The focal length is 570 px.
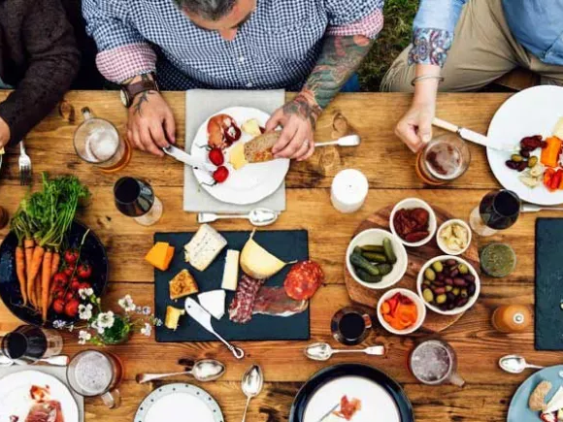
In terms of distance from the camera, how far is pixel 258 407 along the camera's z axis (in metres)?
1.79

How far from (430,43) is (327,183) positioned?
0.62m

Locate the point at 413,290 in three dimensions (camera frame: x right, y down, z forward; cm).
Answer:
(42, 25, 180)

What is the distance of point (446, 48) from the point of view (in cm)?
193

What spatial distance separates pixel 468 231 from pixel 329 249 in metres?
0.44

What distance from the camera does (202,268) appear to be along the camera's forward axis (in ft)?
6.01

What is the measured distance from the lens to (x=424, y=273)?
1.71 metres

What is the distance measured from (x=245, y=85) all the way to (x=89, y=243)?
88cm

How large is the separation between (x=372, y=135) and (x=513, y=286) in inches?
26.5

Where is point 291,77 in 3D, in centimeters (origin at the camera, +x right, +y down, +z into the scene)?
(4, -54, 227)

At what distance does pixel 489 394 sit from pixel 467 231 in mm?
522

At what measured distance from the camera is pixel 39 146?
1935 mm

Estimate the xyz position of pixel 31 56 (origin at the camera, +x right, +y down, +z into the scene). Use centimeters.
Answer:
(-87, -54, 205)

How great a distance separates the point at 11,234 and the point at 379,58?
2.36m

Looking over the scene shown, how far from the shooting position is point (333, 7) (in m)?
1.89

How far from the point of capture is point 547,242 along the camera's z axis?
70.6 inches

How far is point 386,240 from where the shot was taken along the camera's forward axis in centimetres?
173

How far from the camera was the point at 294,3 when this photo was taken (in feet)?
6.08
